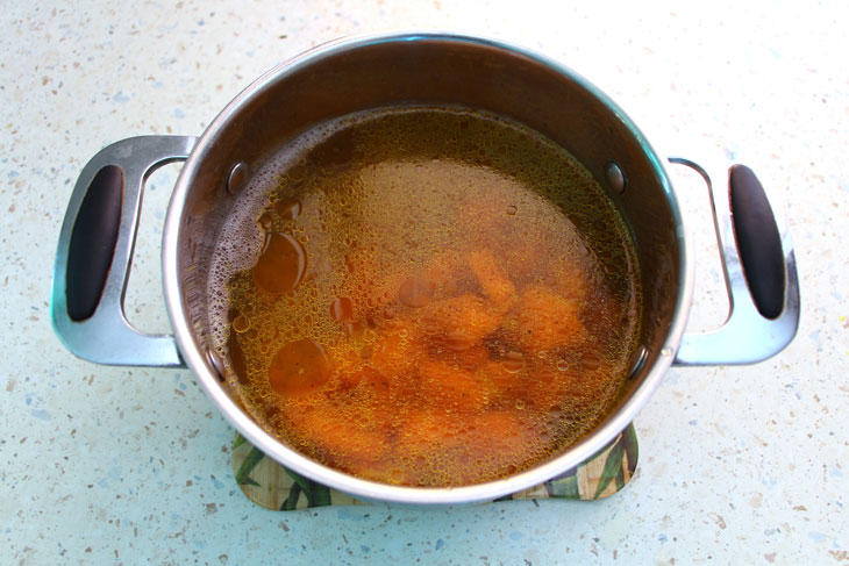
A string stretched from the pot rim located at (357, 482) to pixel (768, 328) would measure 7.1 inches.
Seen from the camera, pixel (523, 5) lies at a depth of 20.6 inches.
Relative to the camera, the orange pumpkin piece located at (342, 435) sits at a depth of 15.4 inches.
